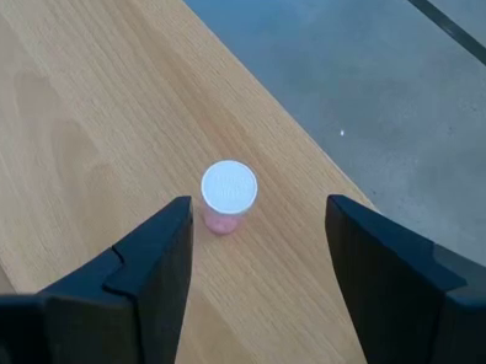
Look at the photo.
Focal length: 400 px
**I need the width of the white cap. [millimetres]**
25 millimetres

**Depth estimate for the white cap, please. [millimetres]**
185 millimetres

